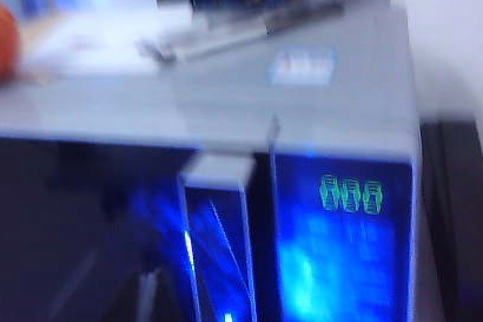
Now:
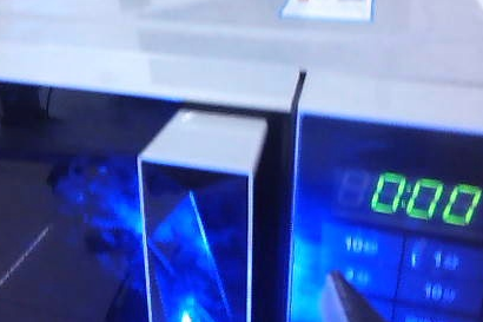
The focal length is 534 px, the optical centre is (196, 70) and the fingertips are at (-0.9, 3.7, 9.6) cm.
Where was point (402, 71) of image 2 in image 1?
[339, 117]
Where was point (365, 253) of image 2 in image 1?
[322, 234]
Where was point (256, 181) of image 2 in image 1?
[248, 194]
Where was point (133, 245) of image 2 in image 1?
[180, 241]
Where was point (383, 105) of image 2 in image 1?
[320, 141]
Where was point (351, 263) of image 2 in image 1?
[315, 241]
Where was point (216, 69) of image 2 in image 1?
[223, 123]
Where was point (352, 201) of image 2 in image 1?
[311, 202]
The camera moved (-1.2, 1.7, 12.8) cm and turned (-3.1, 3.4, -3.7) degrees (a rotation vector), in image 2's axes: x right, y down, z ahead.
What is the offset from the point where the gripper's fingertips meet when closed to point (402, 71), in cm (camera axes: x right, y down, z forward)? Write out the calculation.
Same point in image 1: (339, 117)
Lens distortion: small
With the camera's turn undone = (339, 117) rotated by (3.1, -3.4, 3.7) degrees = (303, 96)
Disparity in x = 303 - 402 = -99 px
Pixels from centre = 303 - 196 = 107 px
Depth = (focal length * move right - pixels from centre * move ahead) / disparity = (534 * (-1.2) - 107 * 12.8) / (-99) = (-640.8 - 1369.6) / (-99) = -2010.4 / (-99) = 20.3 cm
Right of the camera = (x - centre x) * depth / focal length = (402 - 196) * 20.3 / 534 = 7.8 cm
Down from the camera = (y - centre y) * depth / focal length = (71 - 70) * 20.3 / 534 = 0.0 cm
From the fingertips = (right, down, depth) - fingertips = (7.8, 0.0, 20.3) - (-0.9, 3.7, 9.6) = (8.7, -3.7, 10.7) cm
Between the fingers? no
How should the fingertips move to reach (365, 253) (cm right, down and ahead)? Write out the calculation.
Same point in image 1: (322, 234)
Lens distortion: small
With the camera's turn undone = (322, 234) rotated by (3.1, -3.4, 3.7) degrees = (278, 208)
Disparity in x = 278 - 365 = -87 px
Pixels from centre = 278 - 196 = 82 px
Depth = (focal length * move right - pixels from centre * move ahead) / disparity = (534 * (-1.2) - 82 * 12.8) / (-87) = (-640.8 - 1049.6) / (-87) = -1690.4 / (-87) = 19.4 cm
Right of the camera = (x - centre x) * depth / focal length = (365 - 196) * 19.4 / 534 = 6.1 cm
Down from the camera = (y - centre y) * depth / focal length = (253 - 70) * 19.4 / 534 = 6.6 cm
From the fingertips = (right, down, depth) - fingertips = (6.1, 6.6, 19.4) - (-0.9, 3.7, 9.6) = (7.0, 2.9, 9.8) cm
Between the fingers? no
